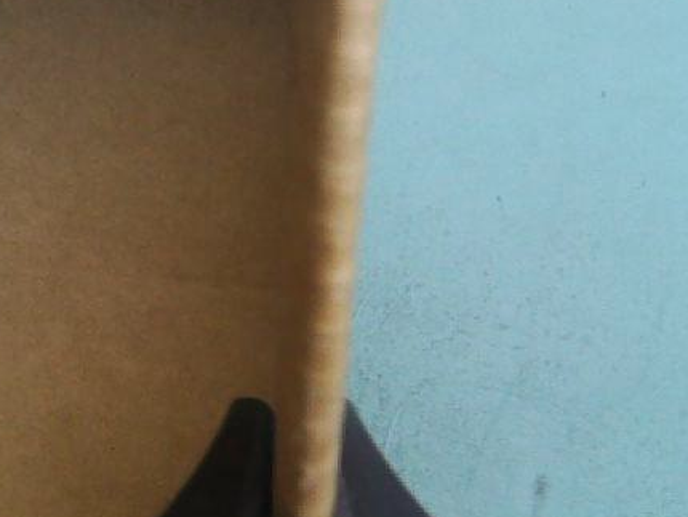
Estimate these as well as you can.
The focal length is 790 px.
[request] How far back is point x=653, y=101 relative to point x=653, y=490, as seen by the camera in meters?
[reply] 0.067
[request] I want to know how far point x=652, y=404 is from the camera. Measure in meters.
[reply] 0.399
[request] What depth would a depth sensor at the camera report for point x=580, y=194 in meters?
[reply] 0.430
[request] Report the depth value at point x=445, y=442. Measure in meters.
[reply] 0.383
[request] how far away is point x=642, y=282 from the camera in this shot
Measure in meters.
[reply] 0.418
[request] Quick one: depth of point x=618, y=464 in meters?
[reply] 0.388
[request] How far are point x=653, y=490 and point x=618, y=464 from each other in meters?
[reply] 0.019
